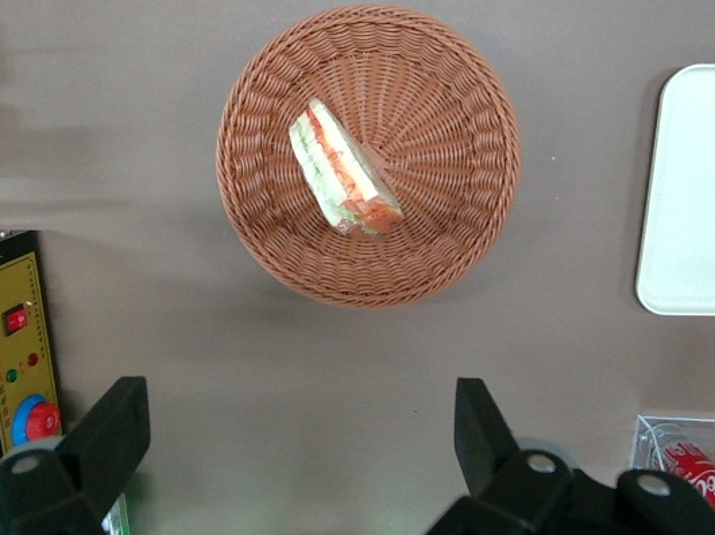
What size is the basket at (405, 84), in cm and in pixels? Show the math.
Actual span ≈ 29.0 cm
Opposite edges: (216, 156), (518, 156)
Apparent span = 518 - 216 = 302 px
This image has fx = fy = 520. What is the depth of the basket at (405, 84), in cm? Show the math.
Depth = focal length * actual span / apparent span = 520 * 29.0 / 302 = 49.9 cm
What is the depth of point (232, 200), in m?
0.519
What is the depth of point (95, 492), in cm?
11.7
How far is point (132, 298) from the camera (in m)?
0.605
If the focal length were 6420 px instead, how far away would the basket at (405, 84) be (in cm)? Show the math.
Depth = focal length * actual span / apparent span = 6420 * 29.0 / 302 = 616.5 cm
